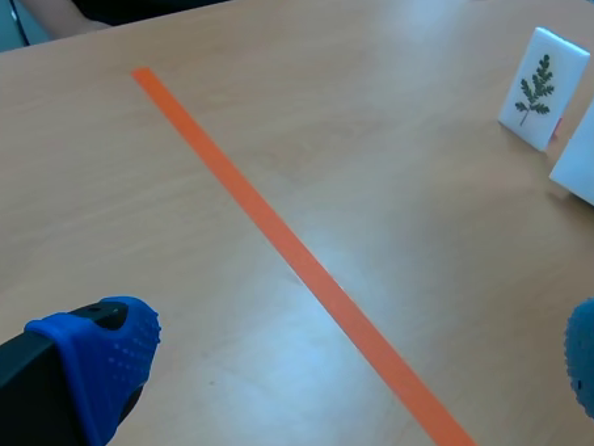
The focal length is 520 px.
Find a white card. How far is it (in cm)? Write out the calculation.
Pixel: (551, 68)
Edges: (517, 134), (564, 41)
Size in the image = sqrt((564 - 517)**2 + (134 - 41)**2) = 104 px
Actual size ~ 8.7 cm
Distance from the camera = focal length * actual size / size in the image = 520 * 8.7 / 104 = 43.5 cm
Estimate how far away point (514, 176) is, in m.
0.44
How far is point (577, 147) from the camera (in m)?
0.41
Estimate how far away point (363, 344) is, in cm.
33.5
